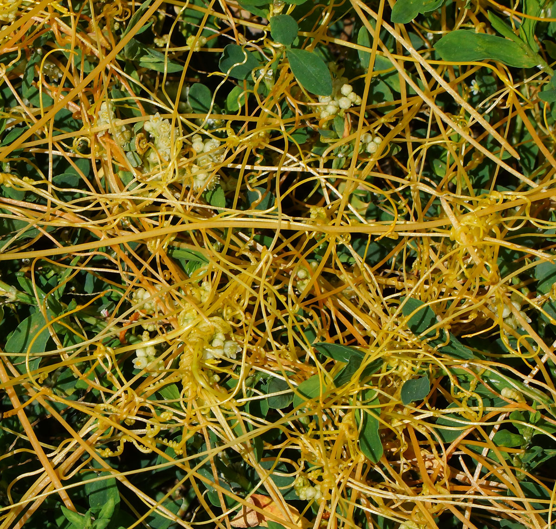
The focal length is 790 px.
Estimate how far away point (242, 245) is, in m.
0.17
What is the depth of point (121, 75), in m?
0.18
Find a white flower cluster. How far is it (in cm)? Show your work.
Pixel: (205, 161)
Edges: (202, 188), (208, 138)
Size in the image = sqrt((208 - 202)^2 + (188 - 138)^2) = 50 px
Real size: about 1.1 cm
Depth = focal length * real size / size in the image = 790 * 1.1 / 50 = 17.4 cm
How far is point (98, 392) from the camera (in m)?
0.18
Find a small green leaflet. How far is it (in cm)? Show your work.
Pixel: (483, 49)
Edges: (437, 42), (538, 57)
Size in the image = sqrt((538 - 437)^2 + (57 - 42)^2) = 102 px
Real size: about 2.2 cm
Depth = focal length * real size / size in the image = 790 * 2.2 / 102 = 17.0 cm
